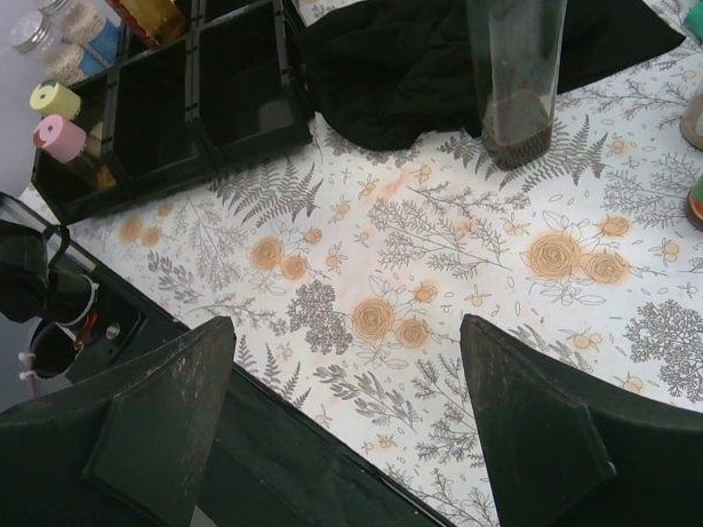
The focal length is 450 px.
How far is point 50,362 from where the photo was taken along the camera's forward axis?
0.54 meters

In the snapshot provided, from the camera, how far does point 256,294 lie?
0.48m

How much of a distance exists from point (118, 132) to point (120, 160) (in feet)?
0.12

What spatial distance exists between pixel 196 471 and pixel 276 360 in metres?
0.33

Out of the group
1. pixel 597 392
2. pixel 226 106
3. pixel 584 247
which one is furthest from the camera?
pixel 226 106

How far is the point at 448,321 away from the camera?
1.317 feet

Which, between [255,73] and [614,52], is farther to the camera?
[255,73]

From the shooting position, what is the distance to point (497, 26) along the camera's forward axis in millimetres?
294

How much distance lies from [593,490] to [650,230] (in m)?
0.38

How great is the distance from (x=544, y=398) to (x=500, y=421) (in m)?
0.03

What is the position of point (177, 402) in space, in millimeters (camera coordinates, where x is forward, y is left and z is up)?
(102, 40, -32)

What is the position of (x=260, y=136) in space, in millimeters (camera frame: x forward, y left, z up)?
(500, 102, 141)

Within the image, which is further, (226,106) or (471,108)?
(226,106)

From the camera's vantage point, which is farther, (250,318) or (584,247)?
(250,318)

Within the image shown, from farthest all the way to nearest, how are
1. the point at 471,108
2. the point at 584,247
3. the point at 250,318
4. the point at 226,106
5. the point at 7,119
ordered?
1. the point at 7,119
2. the point at 226,106
3. the point at 250,318
4. the point at 471,108
5. the point at 584,247

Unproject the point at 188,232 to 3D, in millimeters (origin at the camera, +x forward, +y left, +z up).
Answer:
(545, 199, 37)

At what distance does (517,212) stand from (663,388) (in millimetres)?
183

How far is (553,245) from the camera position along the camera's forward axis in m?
0.40

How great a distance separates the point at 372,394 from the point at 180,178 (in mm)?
343

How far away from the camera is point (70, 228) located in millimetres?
623

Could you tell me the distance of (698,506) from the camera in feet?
0.17

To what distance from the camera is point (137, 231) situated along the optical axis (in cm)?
57.5

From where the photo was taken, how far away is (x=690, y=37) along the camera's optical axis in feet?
1.40
